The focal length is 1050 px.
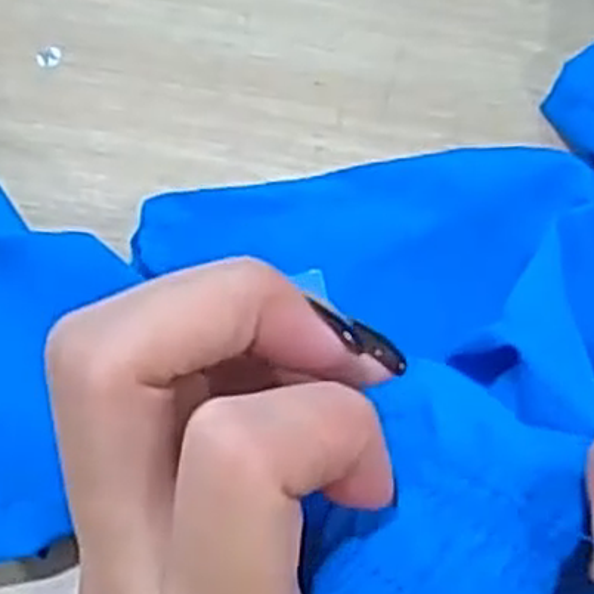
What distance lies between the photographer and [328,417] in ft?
0.530

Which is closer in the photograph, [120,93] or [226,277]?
[226,277]

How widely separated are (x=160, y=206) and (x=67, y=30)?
116 mm

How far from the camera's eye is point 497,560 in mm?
189

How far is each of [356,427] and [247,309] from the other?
2.5 cm

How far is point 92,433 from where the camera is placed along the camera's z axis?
0.532 ft

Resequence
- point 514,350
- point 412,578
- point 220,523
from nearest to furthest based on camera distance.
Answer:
1. point 220,523
2. point 412,578
3. point 514,350

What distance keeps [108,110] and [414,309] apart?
171mm

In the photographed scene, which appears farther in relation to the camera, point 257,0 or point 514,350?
point 257,0

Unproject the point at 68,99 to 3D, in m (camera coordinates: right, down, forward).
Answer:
(-0.106, -0.092, 0.495)

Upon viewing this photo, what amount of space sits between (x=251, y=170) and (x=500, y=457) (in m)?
0.302

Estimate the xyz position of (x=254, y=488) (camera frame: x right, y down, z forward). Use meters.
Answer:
(-0.006, 0.027, 0.152)

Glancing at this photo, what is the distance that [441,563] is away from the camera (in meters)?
0.185

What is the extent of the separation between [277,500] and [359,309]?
30.4cm

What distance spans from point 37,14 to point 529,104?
24.1cm

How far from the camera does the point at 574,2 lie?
1.698 ft

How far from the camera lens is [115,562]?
17.2 centimetres

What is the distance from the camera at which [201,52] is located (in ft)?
1.664

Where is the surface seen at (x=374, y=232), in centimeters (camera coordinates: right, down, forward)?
(3.4, -2.8, 46.1)

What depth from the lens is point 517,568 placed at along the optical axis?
19.1cm

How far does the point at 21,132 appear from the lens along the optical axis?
48.5 centimetres

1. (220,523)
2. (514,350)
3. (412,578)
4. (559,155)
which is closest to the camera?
(220,523)
